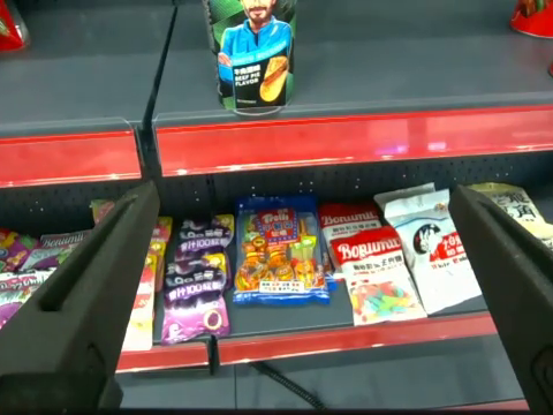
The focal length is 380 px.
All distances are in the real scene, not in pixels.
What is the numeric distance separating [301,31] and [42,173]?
312 millimetres

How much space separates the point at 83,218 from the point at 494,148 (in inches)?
29.33

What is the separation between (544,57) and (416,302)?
0.41 metres

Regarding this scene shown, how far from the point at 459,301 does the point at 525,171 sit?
1.217 feet

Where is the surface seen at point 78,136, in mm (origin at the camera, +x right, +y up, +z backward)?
(-160, 57, -310)

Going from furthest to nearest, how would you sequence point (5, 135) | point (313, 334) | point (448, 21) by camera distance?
point (313, 334) → point (448, 21) → point (5, 135)

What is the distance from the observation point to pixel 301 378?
3.093ft

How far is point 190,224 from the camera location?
759mm

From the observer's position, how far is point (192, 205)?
30.81 inches

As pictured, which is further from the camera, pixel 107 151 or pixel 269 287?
pixel 269 287

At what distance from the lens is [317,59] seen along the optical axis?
15.46 inches

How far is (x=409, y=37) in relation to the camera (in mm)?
428

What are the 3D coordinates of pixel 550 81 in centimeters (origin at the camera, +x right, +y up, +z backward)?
(25.3, 11.6, -35.3)

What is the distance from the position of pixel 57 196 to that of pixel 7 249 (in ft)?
0.45

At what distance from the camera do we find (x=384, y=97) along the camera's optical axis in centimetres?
32.8

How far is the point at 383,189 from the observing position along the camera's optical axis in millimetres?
808

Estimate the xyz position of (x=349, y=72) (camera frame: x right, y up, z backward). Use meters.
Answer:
(0.070, 0.130, -0.368)

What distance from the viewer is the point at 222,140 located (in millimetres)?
313

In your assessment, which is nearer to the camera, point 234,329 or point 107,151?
point 107,151

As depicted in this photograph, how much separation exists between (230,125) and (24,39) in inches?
11.92

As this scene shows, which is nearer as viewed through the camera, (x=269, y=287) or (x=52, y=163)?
(x=52, y=163)

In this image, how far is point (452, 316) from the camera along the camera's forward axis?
635 mm

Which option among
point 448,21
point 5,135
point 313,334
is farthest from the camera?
point 313,334
